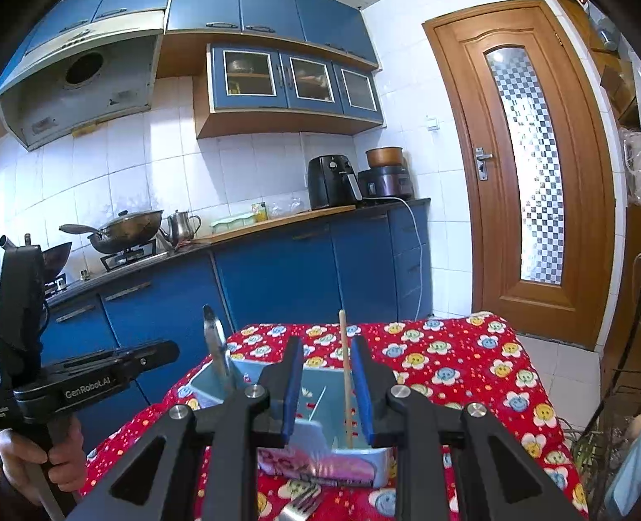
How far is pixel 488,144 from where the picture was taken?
Estimated at 40.5 inches.
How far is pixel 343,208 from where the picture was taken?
Estimated at 40.1 inches.
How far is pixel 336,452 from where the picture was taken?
Estimated at 6.1 inches.
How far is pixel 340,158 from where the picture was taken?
Estimated at 49.3 inches.
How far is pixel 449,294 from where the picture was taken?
Estimated at 57.9 inches.
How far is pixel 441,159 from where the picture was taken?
Estimated at 50.4 inches.
